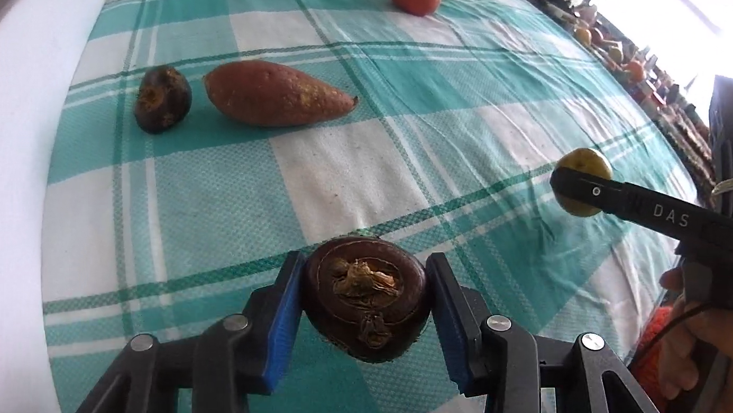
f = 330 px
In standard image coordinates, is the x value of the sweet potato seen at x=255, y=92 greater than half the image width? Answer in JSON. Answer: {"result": "no"}
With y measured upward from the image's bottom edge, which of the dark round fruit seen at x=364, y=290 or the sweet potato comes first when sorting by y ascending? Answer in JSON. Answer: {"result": "the dark round fruit"}
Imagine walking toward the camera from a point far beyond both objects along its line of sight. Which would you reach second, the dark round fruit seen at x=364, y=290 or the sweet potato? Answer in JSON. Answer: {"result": "the dark round fruit"}
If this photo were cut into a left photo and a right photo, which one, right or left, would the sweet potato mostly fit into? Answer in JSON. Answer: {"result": "left"}
